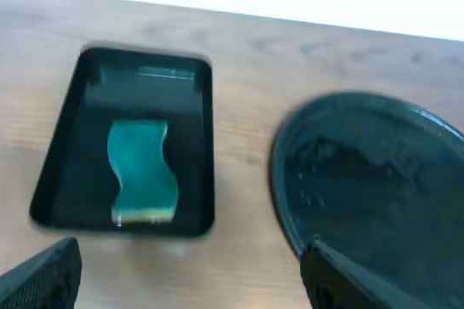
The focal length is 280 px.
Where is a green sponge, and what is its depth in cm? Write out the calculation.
Location: (140, 167)
Opposite edges: (140, 120), (145, 222)
Span in the image = sqrt((145 - 140)**2 + (222 - 120)**2) = 102 px
Real span ~ 12.5 cm
Depth = focal length * real span / span in the image = 280 * 12.5 / 102 = 34.3 cm
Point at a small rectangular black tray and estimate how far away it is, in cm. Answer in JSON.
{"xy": [78, 154], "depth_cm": 34.8}
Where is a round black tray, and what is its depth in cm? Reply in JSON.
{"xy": [380, 179], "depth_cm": 39.0}
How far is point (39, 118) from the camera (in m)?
0.37
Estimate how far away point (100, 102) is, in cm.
39.2
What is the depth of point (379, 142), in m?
0.42
